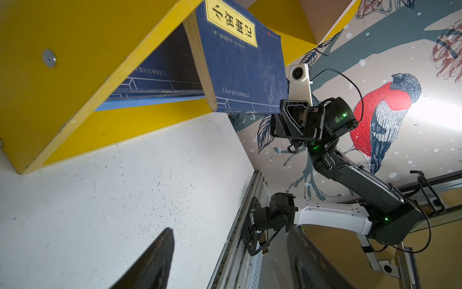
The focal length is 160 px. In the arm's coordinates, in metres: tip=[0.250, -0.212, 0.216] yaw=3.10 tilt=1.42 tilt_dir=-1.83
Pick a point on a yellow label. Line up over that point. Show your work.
Yellow label: pixel (223, 16)
Going straight down, the gripper lands at: (72, 283)
Gap right in the image ≈ -0.066 m (measured parallel to the ground, though from here the point appears right of the landing spot)
Gap up in the image ≈ 0.172 m
Image right, in the arm's axes = (cos(yaw), sin(yaw)) = (cos(3.10), sin(3.10)) = (-0.999, 0.042)
Image up, in the arm's axes = (-sin(yaw), cos(yaw)) = (-0.042, -0.999)
Move = gap right × image right + gap up × image up = -0.066 × (-0.999, 0.042) + 0.172 × (-0.042, -0.999) = (0.059, -0.175) m
Goal = tip + move = (0.250, -0.212) + (0.059, -0.175) = (0.309, -0.387) m
Distance to move = √(0.059² + (-0.175)²) = 0.185 m
Lined up before the move (within 0.02 m)? 0.185 ≥ 0.02, so no
